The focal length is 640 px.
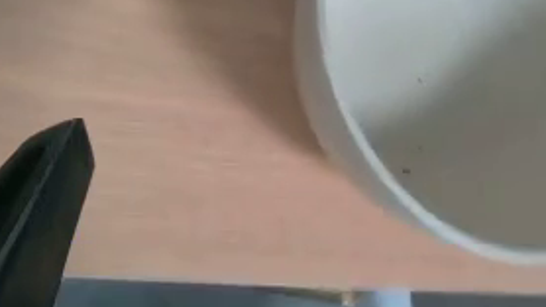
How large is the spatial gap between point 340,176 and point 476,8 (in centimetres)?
9.2

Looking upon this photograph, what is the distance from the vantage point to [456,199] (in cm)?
22.7

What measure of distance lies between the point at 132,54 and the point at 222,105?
33 millimetres

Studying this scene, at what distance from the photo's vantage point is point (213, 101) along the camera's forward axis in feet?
0.70

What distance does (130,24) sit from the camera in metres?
0.21

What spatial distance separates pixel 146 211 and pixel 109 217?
0.037ft

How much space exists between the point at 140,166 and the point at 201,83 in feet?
0.11

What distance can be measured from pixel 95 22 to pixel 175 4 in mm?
28

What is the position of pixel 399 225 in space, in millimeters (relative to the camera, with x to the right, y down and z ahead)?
(46, 26, 233)

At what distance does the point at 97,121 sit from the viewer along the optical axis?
0.646ft

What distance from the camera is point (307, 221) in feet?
0.72

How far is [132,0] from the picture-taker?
20.9 centimetres

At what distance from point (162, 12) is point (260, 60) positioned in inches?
1.44

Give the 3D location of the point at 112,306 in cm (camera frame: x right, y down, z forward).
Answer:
(-24.0, 22.8, 95.7)

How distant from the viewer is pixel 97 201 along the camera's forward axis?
0.19 m

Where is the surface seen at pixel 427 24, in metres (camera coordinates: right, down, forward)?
(0.061, -0.051, 0.253)

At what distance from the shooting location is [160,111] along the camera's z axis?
8.09 inches

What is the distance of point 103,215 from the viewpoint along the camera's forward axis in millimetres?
192
